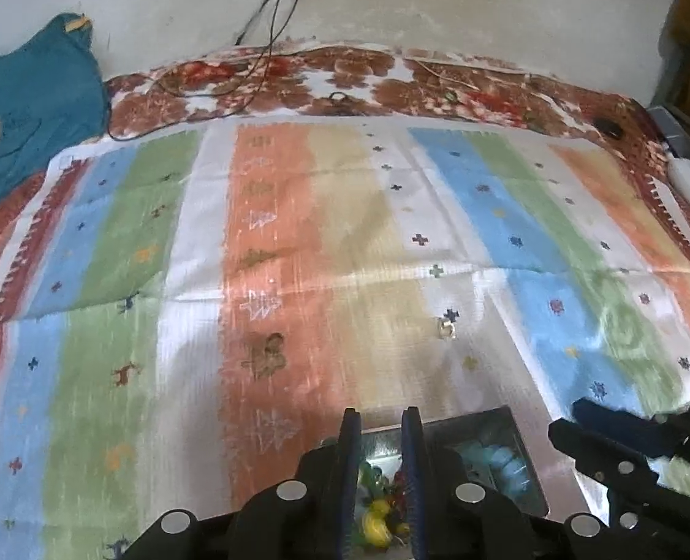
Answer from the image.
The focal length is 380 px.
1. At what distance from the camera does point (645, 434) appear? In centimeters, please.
Depth: 11.8 centimeters.
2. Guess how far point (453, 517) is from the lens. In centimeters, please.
6.3 centimeters, roughly.
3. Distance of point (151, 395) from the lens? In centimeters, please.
Approximately 29.2 centimeters.
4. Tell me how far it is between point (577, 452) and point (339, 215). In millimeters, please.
roughly 391 millimeters
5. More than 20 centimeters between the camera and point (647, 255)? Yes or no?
Yes.
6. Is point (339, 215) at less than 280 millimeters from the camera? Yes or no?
No.
